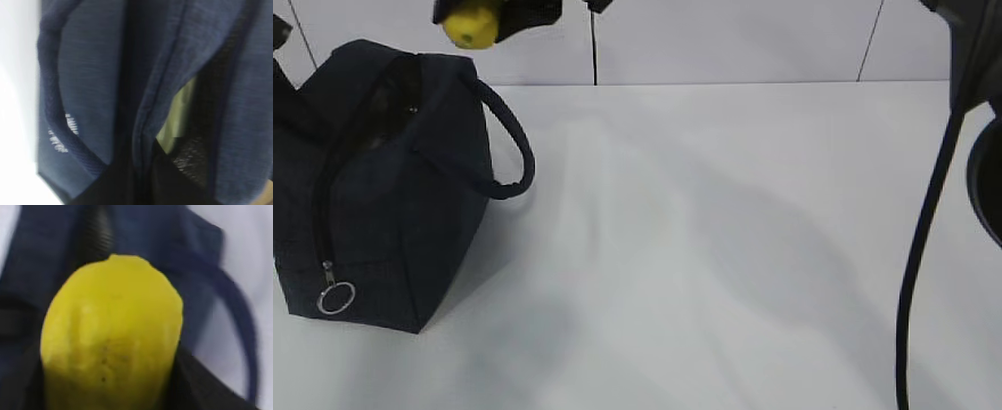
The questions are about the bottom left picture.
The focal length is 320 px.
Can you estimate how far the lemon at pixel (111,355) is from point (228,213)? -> 30.7 cm
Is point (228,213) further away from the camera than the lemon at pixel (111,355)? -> Yes
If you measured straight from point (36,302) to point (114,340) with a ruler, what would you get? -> 16.8 cm or so.
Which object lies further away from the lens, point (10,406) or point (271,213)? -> That's point (271,213).
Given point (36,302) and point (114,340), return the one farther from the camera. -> Point (36,302) is the more distant one.
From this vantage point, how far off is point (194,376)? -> Depth: 9.3 cm.
